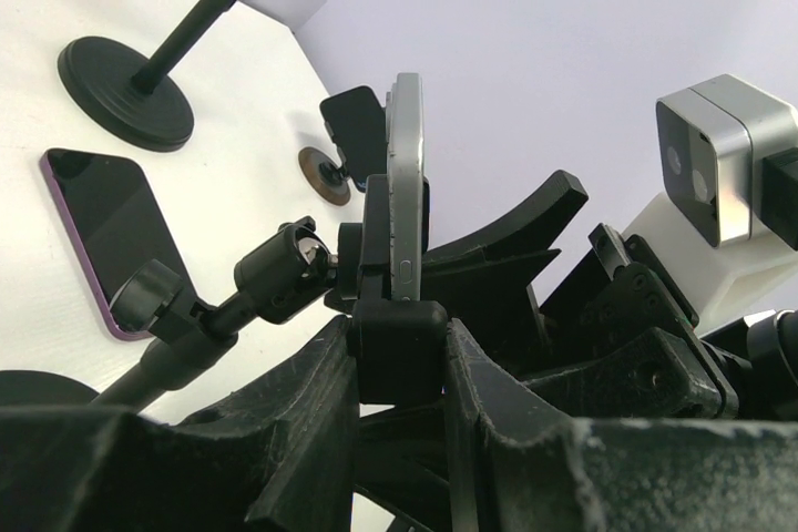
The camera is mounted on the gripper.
**Question:** The phone stand at x=122, y=89 would fall on which page of a book spread, right or left, if the image is printed as-is?
**Answer:** Left

**Question:** Which vertical line of a 3x3 composition grid lies farther from the phone stand at x=122, y=89: right or left?
**Answer:** Right

